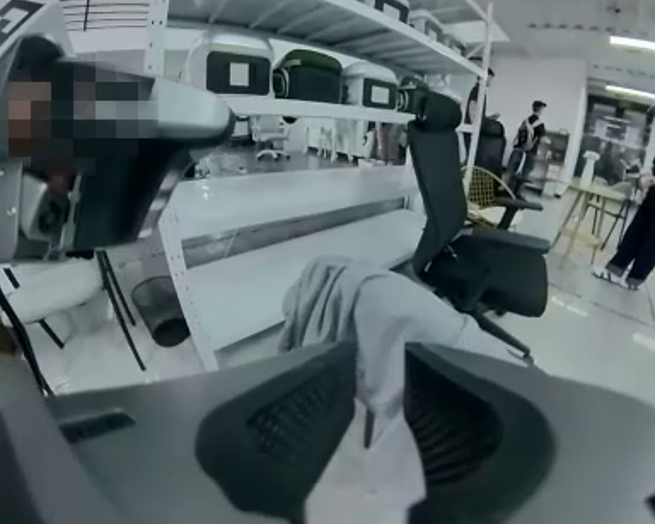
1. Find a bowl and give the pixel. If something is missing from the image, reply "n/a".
n/a
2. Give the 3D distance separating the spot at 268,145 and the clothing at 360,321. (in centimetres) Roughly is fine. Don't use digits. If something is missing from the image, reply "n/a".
Four hundred thirty-four centimetres
